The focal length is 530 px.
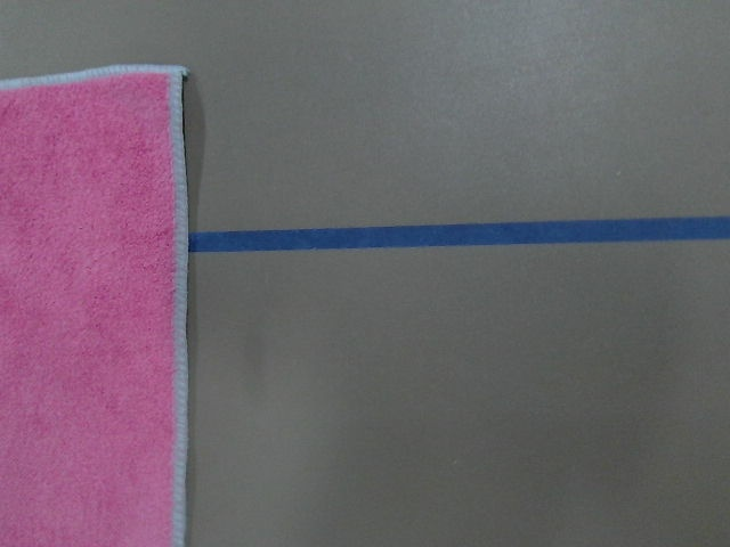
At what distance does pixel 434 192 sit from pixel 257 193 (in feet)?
0.280

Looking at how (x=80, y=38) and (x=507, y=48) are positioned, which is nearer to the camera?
(x=507, y=48)

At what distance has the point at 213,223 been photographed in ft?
0.848

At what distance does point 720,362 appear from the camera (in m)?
0.219

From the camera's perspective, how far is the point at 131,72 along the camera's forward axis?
0.881 feet

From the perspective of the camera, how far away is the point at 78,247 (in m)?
0.265

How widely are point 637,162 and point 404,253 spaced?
0.359 feet

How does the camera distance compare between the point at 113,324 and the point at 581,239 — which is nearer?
the point at 581,239

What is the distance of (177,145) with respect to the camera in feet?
0.862

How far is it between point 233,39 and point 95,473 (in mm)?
224

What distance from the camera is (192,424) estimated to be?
24.9 cm

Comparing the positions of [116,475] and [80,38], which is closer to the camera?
[116,475]

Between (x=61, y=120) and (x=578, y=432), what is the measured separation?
0.296 m

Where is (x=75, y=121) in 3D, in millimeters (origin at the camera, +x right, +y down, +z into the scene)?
(-151, -78, 273)

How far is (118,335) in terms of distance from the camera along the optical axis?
10.06 inches

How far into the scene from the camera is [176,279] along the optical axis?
10.03 inches

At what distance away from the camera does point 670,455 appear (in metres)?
0.219

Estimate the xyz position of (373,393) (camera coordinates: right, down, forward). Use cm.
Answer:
(0.4, 5.6, 23.9)

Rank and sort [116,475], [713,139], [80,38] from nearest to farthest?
[713,139]
[116,475]
[80,38]

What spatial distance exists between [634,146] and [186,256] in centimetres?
21.3

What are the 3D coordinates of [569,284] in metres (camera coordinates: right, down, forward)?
(0.090, 0.006, 0.231)

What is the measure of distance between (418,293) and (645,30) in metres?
0.156

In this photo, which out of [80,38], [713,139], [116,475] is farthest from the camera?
[80,38]
